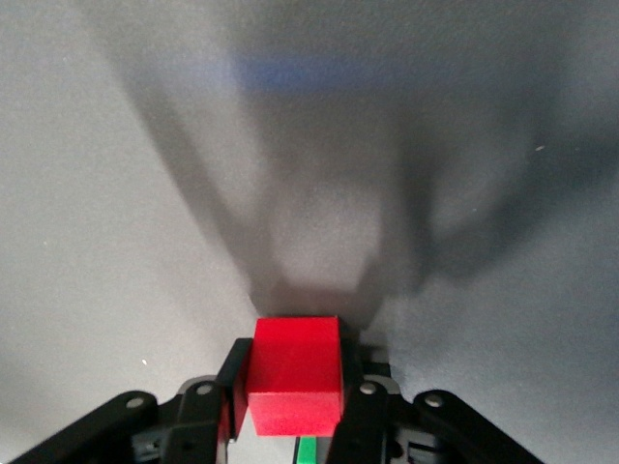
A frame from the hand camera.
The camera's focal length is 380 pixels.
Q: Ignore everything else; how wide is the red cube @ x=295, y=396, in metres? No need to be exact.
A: About 0.03 m
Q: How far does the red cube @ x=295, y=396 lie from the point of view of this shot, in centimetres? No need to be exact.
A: About 13 cm
